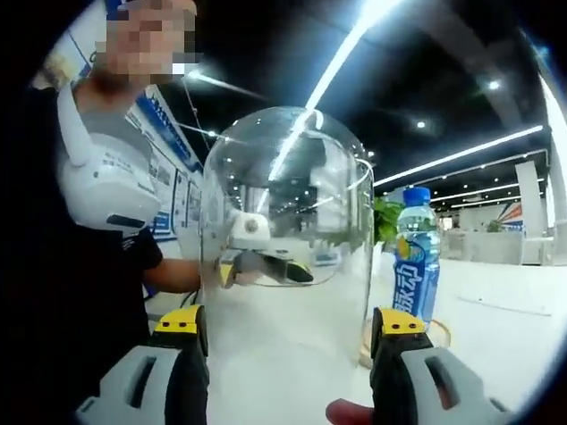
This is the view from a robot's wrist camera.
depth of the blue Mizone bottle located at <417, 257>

The blue Mizone bottle located at <417, 257> sits about 18.0 cm away.

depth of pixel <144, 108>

Pixel <144, 108> sits about 142.6 cm away.

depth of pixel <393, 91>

Pixel <393, 91> sits about 192.4 cm away.

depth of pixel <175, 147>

Pixel <175, 147> sits about 259.4 cm away.

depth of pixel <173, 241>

Pixel <173, 241> sits about 267.0 cm away.

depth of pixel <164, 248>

Pixel <164, 248> sits about 233.7 cm away.

